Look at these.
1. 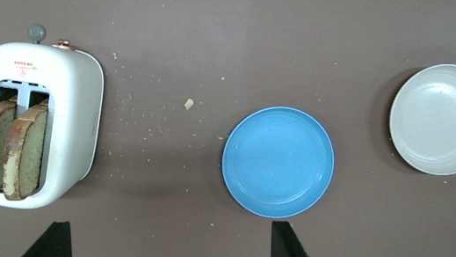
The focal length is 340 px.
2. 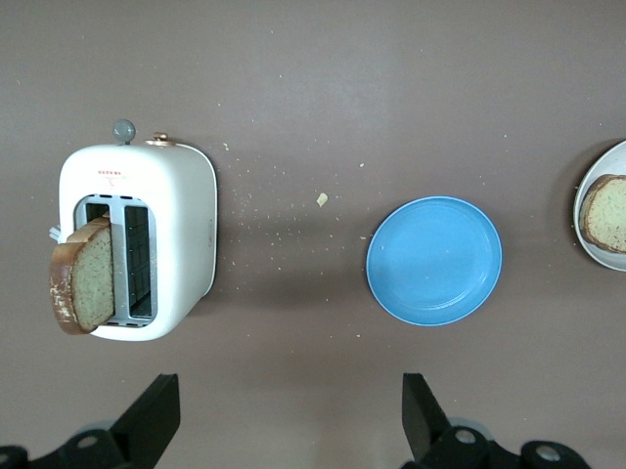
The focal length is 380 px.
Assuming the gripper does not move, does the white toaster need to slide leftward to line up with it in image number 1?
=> Nope.
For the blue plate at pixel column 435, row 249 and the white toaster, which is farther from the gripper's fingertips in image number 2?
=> blue plate
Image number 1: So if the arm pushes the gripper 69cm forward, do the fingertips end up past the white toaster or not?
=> Yep.
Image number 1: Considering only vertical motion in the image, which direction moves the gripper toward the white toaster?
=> up
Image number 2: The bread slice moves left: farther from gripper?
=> Yep.
